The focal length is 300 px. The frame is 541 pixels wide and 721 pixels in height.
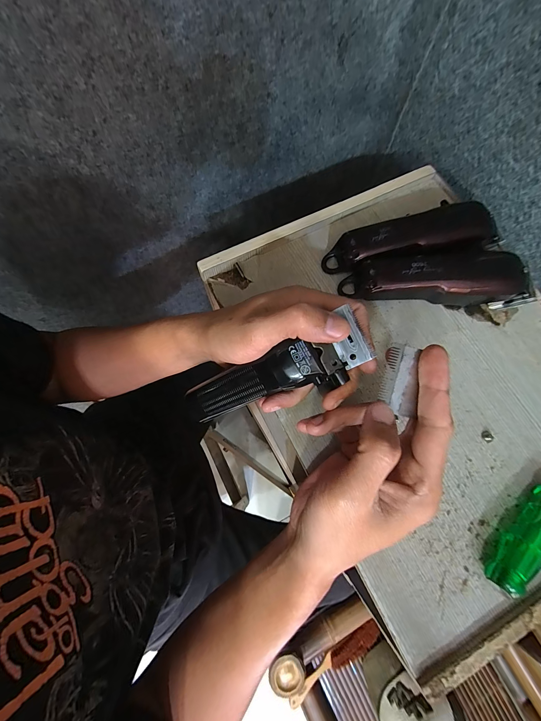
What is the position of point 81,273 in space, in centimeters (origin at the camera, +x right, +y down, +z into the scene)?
(-29.1, -13.4, 45.4)

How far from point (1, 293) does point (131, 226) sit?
210 mm

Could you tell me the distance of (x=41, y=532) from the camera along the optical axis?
0.808 feet

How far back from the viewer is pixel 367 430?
0.582 feet

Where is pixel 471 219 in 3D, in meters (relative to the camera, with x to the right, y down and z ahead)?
(0.192, -0.135, 0.283)

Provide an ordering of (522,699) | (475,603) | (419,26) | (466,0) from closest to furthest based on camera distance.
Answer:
(475,603)
(466,0)
(419,26)
(522,699)

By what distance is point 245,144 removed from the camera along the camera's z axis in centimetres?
40.0

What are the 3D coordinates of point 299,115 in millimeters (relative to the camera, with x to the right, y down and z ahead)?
(40, -336, 403)

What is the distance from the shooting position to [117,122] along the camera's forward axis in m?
0.311

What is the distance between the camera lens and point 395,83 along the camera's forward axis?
40.6 centimetres

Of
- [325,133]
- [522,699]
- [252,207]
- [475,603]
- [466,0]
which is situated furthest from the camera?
[522,699]

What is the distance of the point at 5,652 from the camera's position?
18.7cm

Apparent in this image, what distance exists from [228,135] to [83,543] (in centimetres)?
49.4

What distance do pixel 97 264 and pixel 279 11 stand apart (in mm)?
376

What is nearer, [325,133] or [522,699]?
[325,133]

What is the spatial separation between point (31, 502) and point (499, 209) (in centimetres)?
56.6

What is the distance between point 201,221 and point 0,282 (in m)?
0.294

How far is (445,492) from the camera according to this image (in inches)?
10.03

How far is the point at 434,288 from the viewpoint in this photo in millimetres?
271

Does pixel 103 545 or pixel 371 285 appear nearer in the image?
pixel 371 285

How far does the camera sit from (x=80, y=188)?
1.150ft

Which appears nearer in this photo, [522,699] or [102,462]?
[102,462]

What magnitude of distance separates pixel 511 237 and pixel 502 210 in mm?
34
